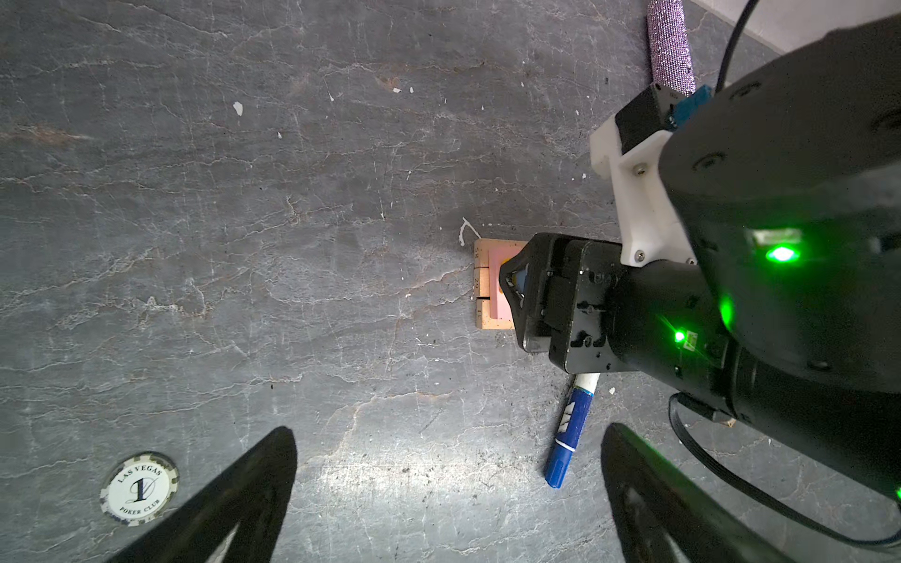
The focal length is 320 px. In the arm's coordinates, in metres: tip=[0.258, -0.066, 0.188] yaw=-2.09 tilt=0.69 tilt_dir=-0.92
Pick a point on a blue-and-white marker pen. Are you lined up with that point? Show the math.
Blue-and-white marker pen: pixel (574, 417)
Where the gripper would land if it went straight down: (379, 367)
Error right in the picture ≈ 0.180 m
Error up in the picture ≈ -0.049 m
Picture right, in the arm's axes = (cos(yaw), sin(yaw)) = (cos(-2.09), sin(-2.09)) = (-0.496, -0.868)
Picture up, in the arm's axes = (-sin(yaw), cos(yaw)) = (0.868, -0.496)
Move = error right * picture right + error up * picture up = 0.180 * (-0.496, -0.868) + (-0.049) * (0.868, -0.496) = (-0.132, -0.132) m
Target = tip + move = (0.258, -0.066) + (-0.132, -0.132) = (0.126, -0.198) m
Distance to move = sqrt((-0.132)^2 + (-0.132)^2) = 0.187 m
Lined up (within 0.02 m)? 0.187 >= 0.02, so no
